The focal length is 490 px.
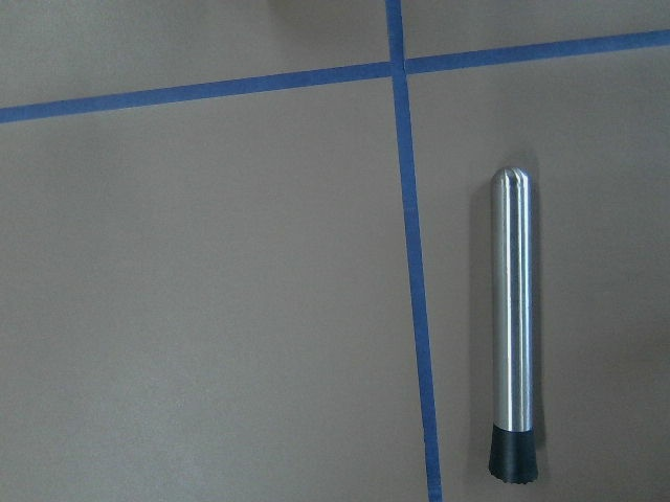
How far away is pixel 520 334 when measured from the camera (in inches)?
12.56

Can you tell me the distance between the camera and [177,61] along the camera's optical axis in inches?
12.82

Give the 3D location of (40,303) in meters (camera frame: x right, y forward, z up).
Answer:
(-0.213, 0.350, -0.036)

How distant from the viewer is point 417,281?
33.6 cm

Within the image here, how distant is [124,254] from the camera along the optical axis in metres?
0.34

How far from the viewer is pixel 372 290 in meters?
0.34

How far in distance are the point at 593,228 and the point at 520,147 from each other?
0.07m

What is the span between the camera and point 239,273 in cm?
34.1

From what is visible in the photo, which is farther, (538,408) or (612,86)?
(538,408)

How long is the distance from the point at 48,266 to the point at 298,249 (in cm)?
18.0

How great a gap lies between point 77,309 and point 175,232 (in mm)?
92

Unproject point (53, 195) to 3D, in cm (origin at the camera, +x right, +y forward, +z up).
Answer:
(-19.7, 34.0, 4.1)

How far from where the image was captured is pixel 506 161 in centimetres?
32.4

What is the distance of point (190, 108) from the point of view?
0.33 meters

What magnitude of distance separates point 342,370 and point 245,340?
73mm

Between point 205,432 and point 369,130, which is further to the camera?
point 205,432

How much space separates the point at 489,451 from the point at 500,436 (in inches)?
1.01

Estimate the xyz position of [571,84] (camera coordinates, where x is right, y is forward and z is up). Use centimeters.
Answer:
(15.3, 31.6, 11.0)

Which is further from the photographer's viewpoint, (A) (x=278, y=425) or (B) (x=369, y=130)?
(A) (x=278, y=425)

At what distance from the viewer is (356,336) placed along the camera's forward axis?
0.34 meters

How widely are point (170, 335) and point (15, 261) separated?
0.403 feet
